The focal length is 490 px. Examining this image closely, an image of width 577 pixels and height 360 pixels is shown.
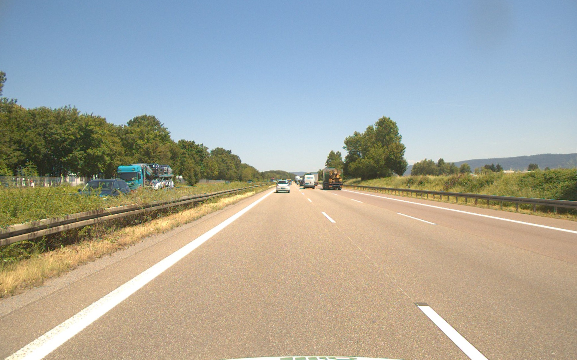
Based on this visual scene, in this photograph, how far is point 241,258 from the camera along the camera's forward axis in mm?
9575

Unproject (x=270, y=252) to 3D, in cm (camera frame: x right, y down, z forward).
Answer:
(-50, 152, 1031)

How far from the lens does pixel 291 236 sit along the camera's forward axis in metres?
13.1

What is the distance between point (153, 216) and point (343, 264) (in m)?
10.7

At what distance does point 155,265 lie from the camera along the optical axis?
8.76 meters

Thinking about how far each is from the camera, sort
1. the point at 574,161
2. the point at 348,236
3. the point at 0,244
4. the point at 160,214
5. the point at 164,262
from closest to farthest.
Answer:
1. the point at 0,244
2. the point at 164,262
3. the point at 348,236
4. the point at 160,214
5. the point at 574,161

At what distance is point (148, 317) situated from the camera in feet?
17.6

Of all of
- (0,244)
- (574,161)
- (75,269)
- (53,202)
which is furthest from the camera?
(574,161)

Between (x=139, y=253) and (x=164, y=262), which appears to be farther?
(x=139, y=253)

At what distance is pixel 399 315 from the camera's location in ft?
18.4

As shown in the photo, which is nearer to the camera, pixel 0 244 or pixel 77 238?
pixel 0 244

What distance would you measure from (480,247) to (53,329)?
9473 mm

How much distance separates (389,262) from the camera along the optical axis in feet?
30.0

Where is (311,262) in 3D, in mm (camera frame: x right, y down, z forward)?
(346, 1518, 9038)

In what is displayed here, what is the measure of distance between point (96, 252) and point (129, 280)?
2856 mm

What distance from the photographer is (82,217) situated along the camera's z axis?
35.4ft

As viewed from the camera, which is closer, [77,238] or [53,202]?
[53,202]

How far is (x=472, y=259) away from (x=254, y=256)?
4356mm

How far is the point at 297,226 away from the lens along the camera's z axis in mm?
16173

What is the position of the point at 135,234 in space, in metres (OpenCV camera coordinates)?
(-4.09, 1.43, 12.64)

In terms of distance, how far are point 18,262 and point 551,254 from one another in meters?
10.3

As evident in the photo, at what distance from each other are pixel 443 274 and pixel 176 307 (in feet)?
14.7

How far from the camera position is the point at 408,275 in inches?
311
